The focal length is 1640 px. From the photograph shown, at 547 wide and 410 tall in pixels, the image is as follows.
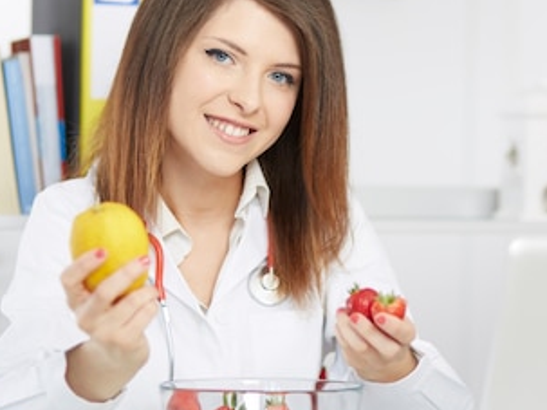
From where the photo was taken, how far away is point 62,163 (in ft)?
7.83

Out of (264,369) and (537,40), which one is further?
(537,40)

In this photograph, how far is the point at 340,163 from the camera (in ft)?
7.15

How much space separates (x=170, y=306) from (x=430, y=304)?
2064mm

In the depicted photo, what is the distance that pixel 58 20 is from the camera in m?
2.48

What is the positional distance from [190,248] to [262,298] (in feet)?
0.38

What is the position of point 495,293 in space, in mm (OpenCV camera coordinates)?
(560, 223, 4109)

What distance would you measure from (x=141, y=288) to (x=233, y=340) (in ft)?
2.07

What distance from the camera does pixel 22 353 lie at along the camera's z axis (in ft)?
5.97

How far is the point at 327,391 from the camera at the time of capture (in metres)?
1.52

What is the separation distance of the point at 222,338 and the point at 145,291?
2.08ft

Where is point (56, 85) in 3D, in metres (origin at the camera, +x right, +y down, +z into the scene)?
(-0.31, -0.17, 2.38)

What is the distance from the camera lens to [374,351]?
1.73 metres

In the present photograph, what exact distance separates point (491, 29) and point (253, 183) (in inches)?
82.4

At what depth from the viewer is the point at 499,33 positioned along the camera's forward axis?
4.13 meters

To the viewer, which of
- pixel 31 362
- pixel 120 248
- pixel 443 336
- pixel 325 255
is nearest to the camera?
pixel 120 248

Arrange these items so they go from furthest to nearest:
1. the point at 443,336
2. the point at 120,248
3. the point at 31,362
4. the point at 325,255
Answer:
the point at 443,336 → the point at 325,255 → the point at 31,362 → the point at 120,248

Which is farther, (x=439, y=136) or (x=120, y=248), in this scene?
(x=439, y=136)

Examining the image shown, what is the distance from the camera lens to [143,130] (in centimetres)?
207

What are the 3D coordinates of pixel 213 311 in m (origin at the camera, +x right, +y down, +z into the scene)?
(-0.07, 0.13, 2.07)

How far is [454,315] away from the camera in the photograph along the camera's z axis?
4049 millimetres

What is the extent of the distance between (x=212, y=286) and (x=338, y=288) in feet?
0.56

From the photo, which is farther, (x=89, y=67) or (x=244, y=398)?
(x=89, y=67)
